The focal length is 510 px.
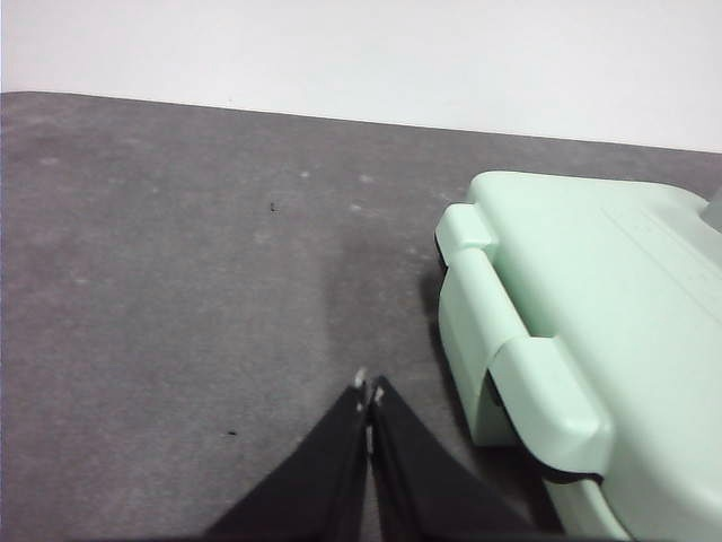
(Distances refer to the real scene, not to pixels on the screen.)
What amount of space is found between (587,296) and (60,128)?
55.0 cm

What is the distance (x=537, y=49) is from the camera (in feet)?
2.178

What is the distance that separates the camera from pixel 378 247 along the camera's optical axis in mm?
415

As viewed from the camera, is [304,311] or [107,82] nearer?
[304,311]

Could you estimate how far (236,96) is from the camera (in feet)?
2.177

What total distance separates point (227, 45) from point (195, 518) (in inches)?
22.44

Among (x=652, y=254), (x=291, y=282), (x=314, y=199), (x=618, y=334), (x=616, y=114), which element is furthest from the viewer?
(x=616, y=114)

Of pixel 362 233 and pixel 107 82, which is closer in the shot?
pixel 362 233

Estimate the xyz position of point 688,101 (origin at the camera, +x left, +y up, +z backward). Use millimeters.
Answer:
(-448, 239, -722)

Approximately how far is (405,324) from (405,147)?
34.7 cm

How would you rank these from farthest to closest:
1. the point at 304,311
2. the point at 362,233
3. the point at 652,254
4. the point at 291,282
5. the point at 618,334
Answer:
1. the point at 362,233
2. the point at 291,282
3. the point at 304,311
4. the point at 652,254
5. the point at 618,334

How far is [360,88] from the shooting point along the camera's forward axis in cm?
67.2

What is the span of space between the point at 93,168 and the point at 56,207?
7.8 cm

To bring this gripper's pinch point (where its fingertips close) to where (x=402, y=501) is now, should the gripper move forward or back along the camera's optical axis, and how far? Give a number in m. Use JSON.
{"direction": "back", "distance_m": 0.045}

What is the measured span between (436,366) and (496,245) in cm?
8.1

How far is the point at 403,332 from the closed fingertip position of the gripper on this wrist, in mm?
206

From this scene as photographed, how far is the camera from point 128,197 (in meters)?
0.433

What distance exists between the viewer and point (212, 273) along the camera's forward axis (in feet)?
1.168

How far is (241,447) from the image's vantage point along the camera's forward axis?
243 mm

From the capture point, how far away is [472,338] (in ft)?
0.803

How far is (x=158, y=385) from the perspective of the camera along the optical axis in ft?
0.877

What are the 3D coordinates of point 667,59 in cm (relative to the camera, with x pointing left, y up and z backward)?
(-39.7, 28.3, -68.5)

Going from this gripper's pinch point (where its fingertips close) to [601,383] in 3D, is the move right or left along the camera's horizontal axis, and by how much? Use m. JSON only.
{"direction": "right", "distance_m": 0.083}

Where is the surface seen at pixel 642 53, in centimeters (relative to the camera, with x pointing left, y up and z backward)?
(-36.0, 28.7, -67.8)

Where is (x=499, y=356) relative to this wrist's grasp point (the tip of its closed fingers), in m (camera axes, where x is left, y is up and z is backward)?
(-0.054, -0.006, -0.093)

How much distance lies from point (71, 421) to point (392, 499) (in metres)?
0.213
